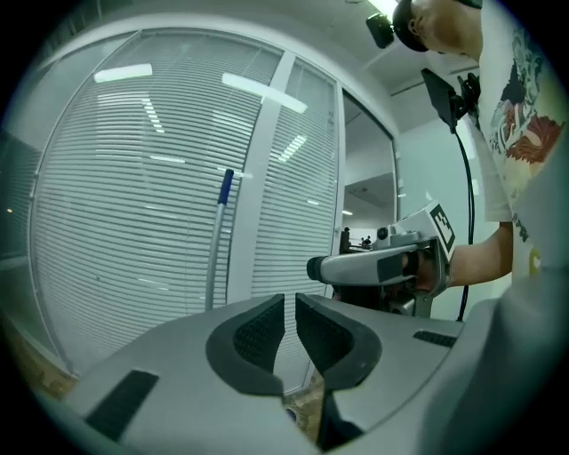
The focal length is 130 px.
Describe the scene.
A fisheye view shows a bright indoor room with large glass panels backed by white horizontal blinds. Dark gripper fingers sit at the bottom over a pale grey surface. On the right, a person in a printed white shirt holds a handheld device with a black-and-white marker on it.
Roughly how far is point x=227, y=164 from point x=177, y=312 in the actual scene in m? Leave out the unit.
0.610
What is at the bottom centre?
It is a pair of dark gripper fingers.
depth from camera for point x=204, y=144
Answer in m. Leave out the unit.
0.425
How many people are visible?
One person.
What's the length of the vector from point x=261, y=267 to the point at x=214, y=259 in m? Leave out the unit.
0.205
